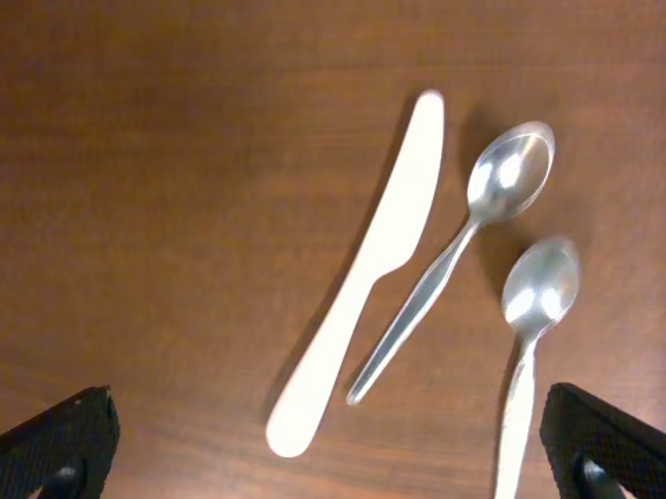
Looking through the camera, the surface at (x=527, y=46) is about 19.4 centimetres away.
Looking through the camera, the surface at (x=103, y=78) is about 23.3 centimetres away.
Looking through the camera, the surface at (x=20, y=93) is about 24.3 centimetres away.
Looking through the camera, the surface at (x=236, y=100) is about 21.9 centimetres away.
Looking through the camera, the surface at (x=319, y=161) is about 21.1 centimetres away.
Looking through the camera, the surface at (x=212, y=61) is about 22.1 centimetres away.
